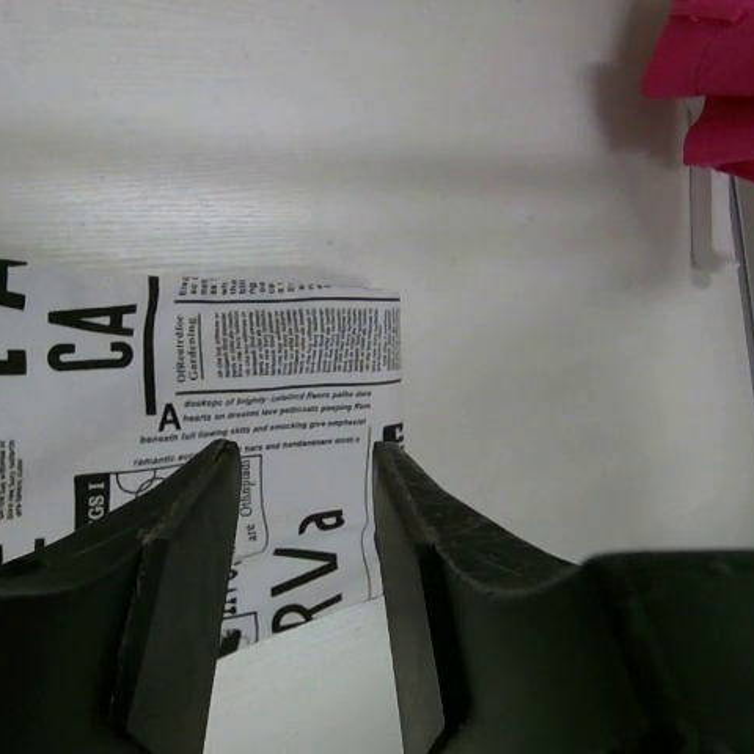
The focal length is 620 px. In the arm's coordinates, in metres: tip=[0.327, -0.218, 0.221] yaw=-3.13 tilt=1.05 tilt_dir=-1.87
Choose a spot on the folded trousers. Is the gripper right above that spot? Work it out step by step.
Folded trousers: pixel (245, 362)
Spot straight below the gripper: (146, 446)
Offset right in the image ≈ 0.052 m
Offset up in the image ≈ 0.044 m
Image right, in the arm's axes = (cos(yaw), sin(yaw)) = (cos(-3.13), sin(-3.13)) = (-1.000, -0.012)
Image up, in the arm's axes = (-sin(yaw), cos(yaw)) = (0.012, -1.000)
Move = offset right * image right + offset up * image up = 0.052 * (-1.000, -0.012) + 0.044 * (0.012, -1.000) = (-0.051, -0.045) m
Goal = tip + move = (0.327, -0.218) + (-0.051, -0.045) = (0.276, -0.263) m
Length of the move = sqrt((-0.051)^2 + (-0.045)^2) = 0.068 m
Lined up (within 0.02 m)? 0.068 >= 0.02, so no
